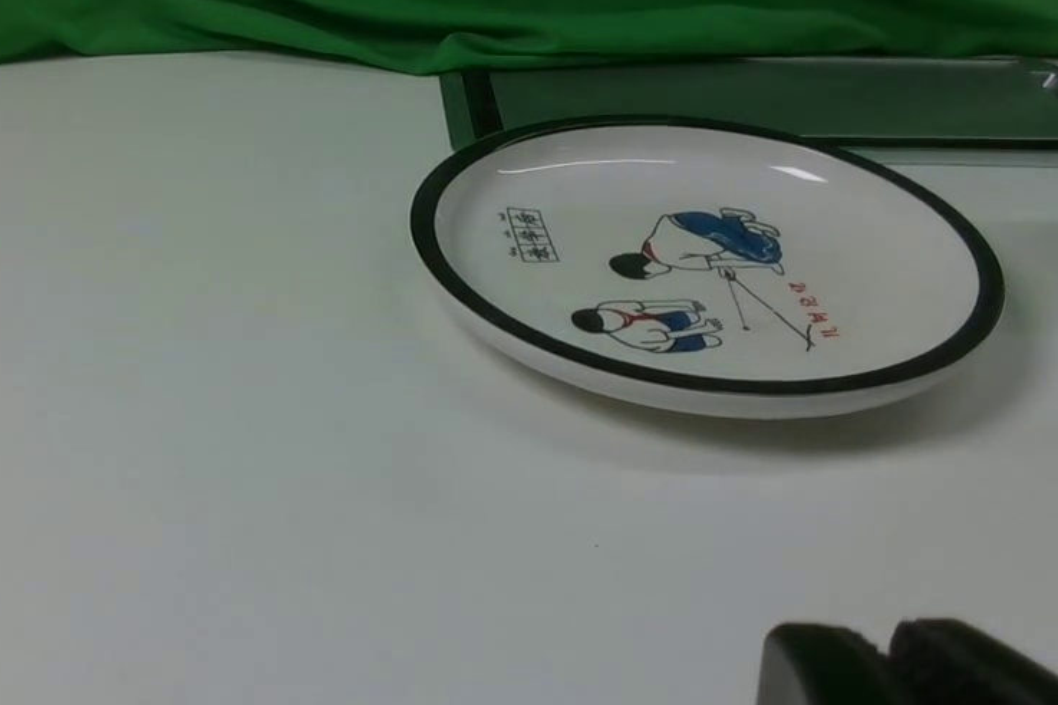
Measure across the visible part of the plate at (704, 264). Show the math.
Actual span ≈ 18.4 cm
Opposite edges: (411, 218), (998, 316)
Span in pixels = √((998 - 411)² + (316 - 218)²) = 595 px
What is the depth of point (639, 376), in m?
0.36
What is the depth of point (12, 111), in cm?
55.2
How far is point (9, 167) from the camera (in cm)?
50.9
